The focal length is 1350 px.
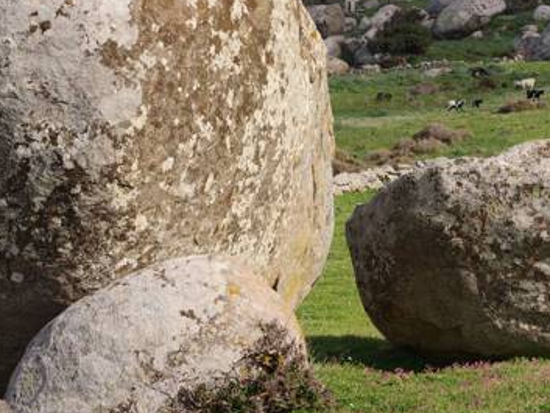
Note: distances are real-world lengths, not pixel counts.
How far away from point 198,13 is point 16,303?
3.13m

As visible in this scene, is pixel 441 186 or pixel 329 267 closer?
pixel 441 186

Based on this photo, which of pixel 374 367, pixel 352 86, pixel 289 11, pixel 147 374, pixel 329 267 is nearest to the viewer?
pixel 147 374

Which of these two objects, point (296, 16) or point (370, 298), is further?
point (370, 298)

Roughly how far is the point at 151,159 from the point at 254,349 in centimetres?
195

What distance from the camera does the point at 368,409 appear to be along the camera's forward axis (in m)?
13.4

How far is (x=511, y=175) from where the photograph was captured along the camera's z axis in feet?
51.4

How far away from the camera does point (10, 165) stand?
1178cm

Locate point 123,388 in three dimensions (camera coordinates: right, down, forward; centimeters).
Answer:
(-130, 157, 1160)

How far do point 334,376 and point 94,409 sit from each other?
14.2 feet

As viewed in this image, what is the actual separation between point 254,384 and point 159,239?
161 centimetres

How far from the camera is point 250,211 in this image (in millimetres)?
13332

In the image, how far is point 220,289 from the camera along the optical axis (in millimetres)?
12251

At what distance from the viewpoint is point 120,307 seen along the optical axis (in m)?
11.8

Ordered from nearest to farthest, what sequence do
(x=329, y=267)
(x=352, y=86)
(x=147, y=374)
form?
(x=147, y=374)
(x=329, y=267)
(x=352, y=86)

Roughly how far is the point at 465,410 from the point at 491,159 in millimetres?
4163

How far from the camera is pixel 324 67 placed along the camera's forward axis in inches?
599

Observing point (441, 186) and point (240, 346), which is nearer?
point (240, 346)

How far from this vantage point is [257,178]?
43.6 feet

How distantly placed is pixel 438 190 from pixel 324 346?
3.24 metres

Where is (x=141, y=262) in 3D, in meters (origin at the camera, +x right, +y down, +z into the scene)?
(-1.23, 0.52, 12.39)

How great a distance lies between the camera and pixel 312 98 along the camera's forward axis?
1419 centimetres

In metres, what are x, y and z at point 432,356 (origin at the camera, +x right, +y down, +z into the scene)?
(1.95, 1.85, 16.67)
